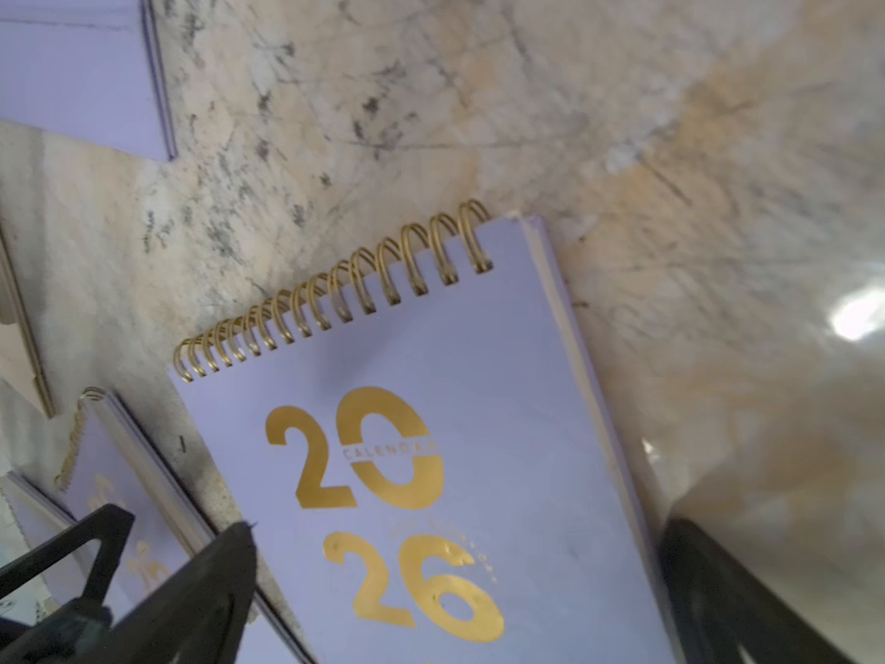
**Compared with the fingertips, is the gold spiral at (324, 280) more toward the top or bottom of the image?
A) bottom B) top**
B)

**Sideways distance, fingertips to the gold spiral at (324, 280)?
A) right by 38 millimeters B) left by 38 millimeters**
B)

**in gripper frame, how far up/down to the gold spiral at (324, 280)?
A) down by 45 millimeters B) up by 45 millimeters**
B)

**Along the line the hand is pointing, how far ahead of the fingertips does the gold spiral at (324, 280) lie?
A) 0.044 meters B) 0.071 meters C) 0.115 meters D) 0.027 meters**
A)

